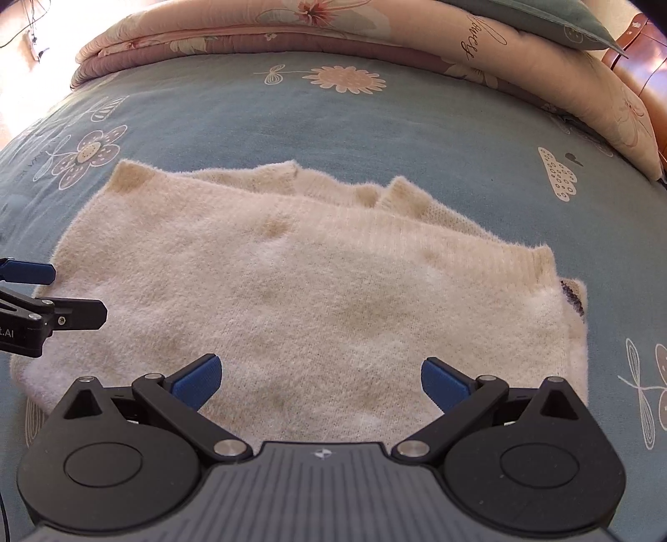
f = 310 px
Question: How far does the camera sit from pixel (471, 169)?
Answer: 324 mm

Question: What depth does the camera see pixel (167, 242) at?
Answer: 228 mm

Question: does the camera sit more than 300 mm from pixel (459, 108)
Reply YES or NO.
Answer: YES

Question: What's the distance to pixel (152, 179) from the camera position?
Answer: 267 mm

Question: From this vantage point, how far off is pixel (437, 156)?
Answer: 334 mm

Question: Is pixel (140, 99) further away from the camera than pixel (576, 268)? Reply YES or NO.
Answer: YES

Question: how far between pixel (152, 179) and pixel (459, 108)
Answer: 474 mm

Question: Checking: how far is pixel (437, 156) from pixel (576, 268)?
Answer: 210 mm

